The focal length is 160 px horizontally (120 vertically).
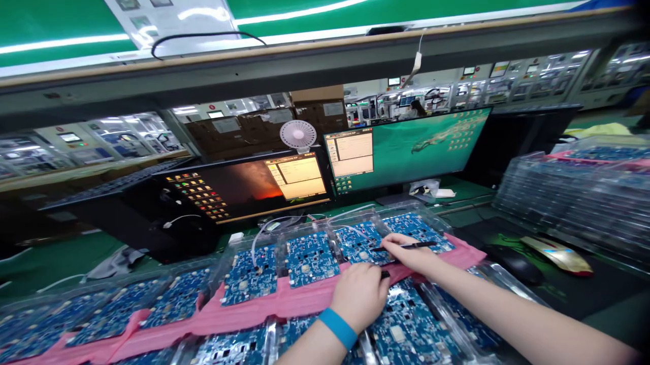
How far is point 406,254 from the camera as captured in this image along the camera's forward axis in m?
0.268

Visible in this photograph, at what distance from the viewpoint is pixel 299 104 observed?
771mm

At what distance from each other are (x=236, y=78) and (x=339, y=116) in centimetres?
53.9

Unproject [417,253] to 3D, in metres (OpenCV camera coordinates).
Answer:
(0.142, 0.156, 0.267)

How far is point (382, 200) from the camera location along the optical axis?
66.9cm

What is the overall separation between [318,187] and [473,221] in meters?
0.541

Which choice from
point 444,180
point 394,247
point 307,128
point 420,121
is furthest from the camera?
point 444,180

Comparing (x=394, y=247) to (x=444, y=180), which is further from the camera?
(x=444, y=180)

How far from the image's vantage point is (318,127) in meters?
0.828

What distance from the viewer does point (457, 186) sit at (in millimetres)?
747

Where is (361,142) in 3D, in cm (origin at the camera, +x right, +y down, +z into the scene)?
(8.9, -15.9, 48.7)

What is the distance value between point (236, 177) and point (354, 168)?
36.9 cm

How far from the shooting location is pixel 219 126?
75.2 centimetres

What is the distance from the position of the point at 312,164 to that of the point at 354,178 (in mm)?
171

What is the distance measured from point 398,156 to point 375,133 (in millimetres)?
145

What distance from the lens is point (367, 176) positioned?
1.920 ft

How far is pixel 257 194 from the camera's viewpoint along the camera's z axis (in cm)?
53.1

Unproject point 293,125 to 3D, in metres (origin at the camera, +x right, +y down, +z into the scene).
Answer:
(-0.098, -0.191, 0.412)

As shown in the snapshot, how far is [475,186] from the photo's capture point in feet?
2.363

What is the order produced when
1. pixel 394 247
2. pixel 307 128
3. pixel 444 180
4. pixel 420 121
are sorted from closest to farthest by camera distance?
pixel 394 247, pixel 307 128, pixel 420 121, pixel 444 180

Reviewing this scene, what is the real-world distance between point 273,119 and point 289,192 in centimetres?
49.8

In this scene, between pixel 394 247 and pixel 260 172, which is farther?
pixel 260 172
